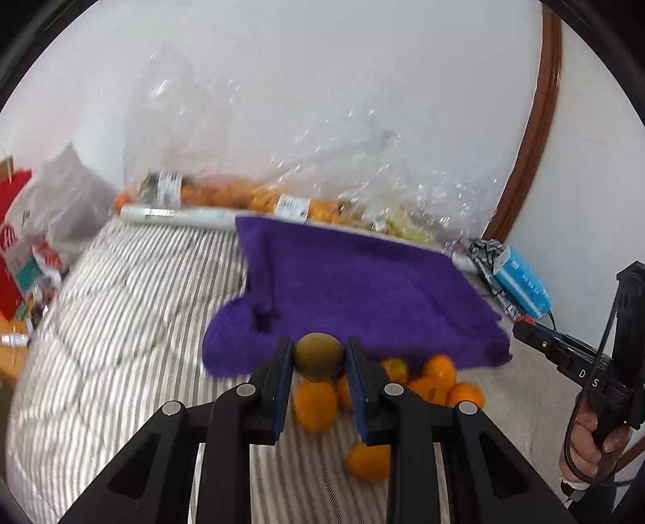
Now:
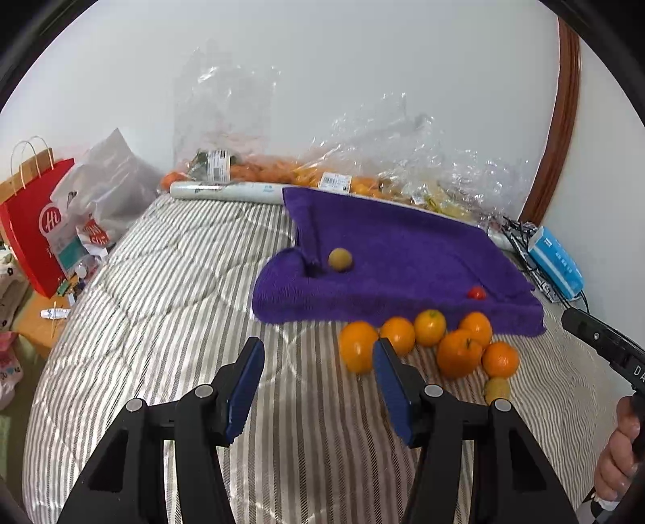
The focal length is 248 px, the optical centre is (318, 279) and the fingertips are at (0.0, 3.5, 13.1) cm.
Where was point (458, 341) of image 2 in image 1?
[422, 389]
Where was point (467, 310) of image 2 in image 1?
[429, 350]
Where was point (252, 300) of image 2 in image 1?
[203, 353]
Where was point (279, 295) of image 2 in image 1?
[230, 347]
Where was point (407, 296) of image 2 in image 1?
[366, 336]
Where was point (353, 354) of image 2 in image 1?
[310, 416]
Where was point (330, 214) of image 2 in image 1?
[286, 245]
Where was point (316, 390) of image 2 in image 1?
[274, 452]
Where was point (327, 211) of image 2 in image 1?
[282, 241]
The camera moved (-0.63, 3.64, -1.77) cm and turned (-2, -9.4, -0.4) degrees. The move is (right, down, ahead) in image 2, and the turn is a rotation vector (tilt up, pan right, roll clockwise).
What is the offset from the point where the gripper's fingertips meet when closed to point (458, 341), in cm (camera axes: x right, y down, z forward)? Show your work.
Match in image 1: (422, 389)
Lens distortion: too large to triangulate
Estimated depth ≈ 18.3 cm
Right of the camera ≈ 12.0 cm
Down from the camera ≈ 5.2 cm
Offset = (right, down, depth) - fingertips = (12.0, 5.2, 18.3) - (0.0, 3.5, 13.1) = (12.0, 1.7, 5.2) cm
If I closed now, would that point be between the fingertips? no
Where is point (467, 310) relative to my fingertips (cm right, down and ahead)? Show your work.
Match in image 1: (429, 350)
Lens distortion: too large to triangulate
Estimated depth ≈ 22.1 cm
Right of the camera ≈ 15.2 cm
Down from the camera ≈ 3.2 cm
Offset = (right, down, depth) - fingertips = (15.2, 3.2, 22.1) - (0.0, 3.5, 13.1) = (15.2, -0.3, 9.0) cm
If I closed now, would that point be between the fingertips? no
